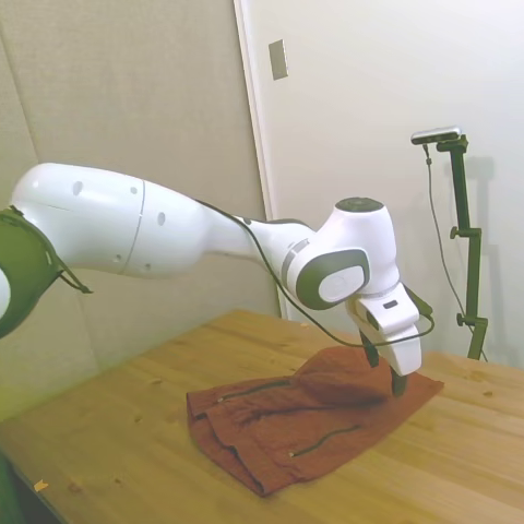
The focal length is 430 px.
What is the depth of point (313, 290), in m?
0.564
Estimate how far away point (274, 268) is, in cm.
63.1
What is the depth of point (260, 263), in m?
0.656
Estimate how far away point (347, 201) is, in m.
0.611
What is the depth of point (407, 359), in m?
0.624
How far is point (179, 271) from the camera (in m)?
0.470
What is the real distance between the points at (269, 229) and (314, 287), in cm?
13.7
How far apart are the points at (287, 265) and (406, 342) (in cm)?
20.4
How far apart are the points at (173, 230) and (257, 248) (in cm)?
20.9
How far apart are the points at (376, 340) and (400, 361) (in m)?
0.078
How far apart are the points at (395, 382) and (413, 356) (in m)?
0.095
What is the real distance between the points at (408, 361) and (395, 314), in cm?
7.5
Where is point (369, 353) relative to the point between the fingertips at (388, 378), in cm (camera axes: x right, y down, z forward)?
-3.0, -4.1, 1.8
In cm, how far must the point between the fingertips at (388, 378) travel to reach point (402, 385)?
5.9
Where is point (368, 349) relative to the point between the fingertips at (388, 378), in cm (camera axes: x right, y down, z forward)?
-3.3, -4.7, 1.7
